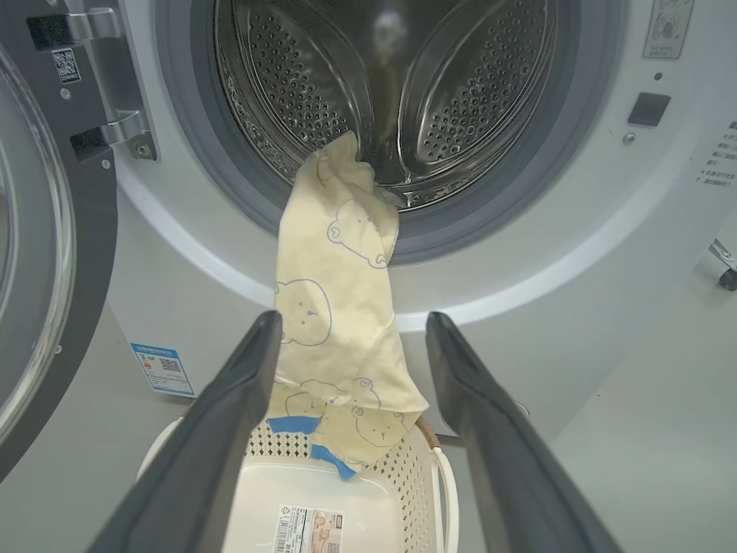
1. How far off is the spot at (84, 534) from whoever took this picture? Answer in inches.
17.1 inches or so.
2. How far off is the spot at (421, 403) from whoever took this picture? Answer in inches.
15.5 inches or so.
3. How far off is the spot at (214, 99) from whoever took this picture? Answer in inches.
12.0 inches or so.
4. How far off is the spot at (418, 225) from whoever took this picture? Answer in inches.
14.2 inches or so.
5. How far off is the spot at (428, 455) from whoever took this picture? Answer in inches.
16.3 inches or so.
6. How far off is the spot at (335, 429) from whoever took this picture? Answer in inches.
18.4 inches or so.
